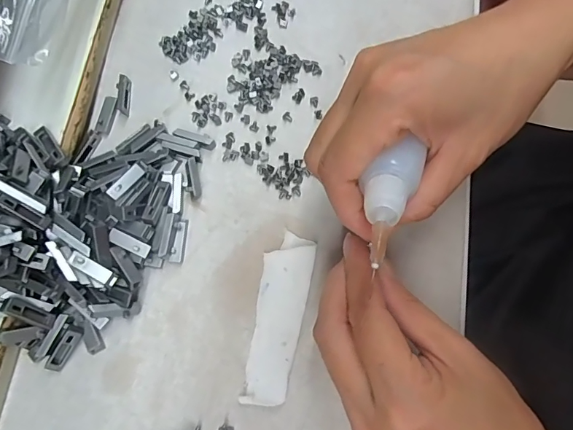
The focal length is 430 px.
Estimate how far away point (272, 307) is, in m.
0.222
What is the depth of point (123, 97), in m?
0.257
